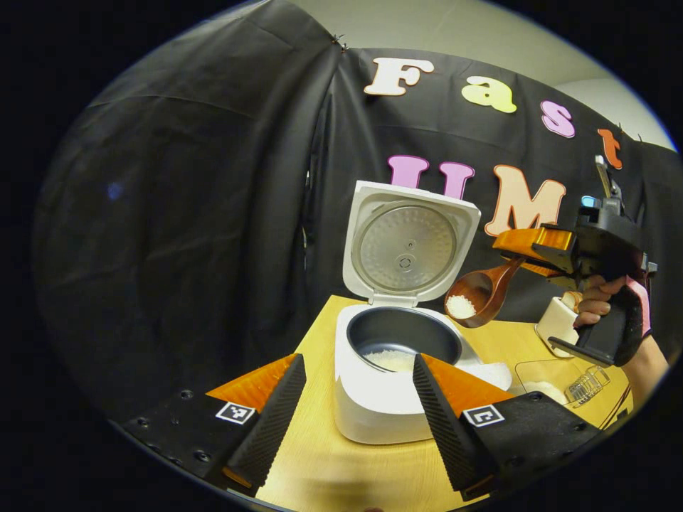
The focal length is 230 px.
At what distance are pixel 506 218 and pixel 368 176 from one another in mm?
514

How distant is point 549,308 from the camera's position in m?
0.480

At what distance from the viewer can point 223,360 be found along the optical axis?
54.6cm

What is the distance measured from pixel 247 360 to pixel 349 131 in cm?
98.7

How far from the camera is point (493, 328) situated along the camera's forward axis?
588 millimetres

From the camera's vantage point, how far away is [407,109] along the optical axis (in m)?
0.653

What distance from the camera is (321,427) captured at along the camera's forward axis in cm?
24.7

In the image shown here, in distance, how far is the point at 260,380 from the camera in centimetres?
9.8

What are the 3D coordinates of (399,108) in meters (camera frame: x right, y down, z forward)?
(0.200, -0.631, 0.662)

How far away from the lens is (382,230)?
363 mm

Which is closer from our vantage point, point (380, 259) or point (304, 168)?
point (380, 259)

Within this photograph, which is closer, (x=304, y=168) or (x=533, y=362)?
(x=533, y=362)

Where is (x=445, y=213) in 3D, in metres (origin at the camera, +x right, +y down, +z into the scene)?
(0.167, -0.080, 0.337)

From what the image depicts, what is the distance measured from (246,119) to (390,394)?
2.227 ft

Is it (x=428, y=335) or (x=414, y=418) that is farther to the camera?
(x=428, y=335)

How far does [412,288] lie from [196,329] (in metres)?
0.521

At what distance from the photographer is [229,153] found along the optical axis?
1.478ft

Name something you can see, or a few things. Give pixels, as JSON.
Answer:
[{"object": "brown wooden spoon", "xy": [477, 290]}, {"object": "pale wooden desk", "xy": [335, 468]}]
